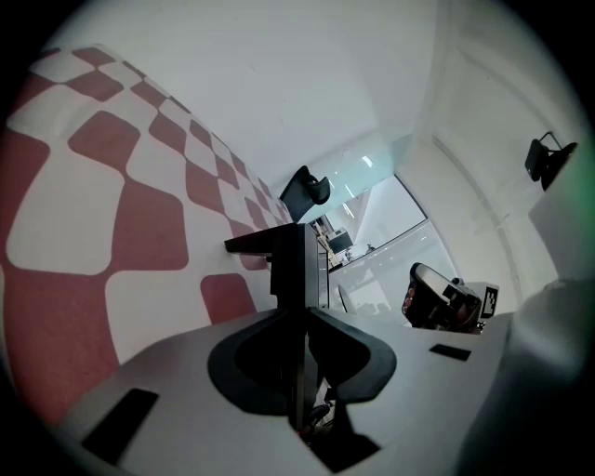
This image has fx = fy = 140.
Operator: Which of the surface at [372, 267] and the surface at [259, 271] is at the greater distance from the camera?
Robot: the surface at [372, 267]
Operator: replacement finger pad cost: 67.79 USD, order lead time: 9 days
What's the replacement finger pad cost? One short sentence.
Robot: The replacement finger pad costs 67.79 USD.
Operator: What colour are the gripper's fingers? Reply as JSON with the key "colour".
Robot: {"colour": "black"}
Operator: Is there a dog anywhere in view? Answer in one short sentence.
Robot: No, there's no dog in view.
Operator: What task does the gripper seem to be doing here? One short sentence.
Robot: The gripper seems to be handling or reaching for something near a checkered surface, but the exact task isn't clear.
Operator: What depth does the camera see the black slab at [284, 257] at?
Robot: 11.5 cm
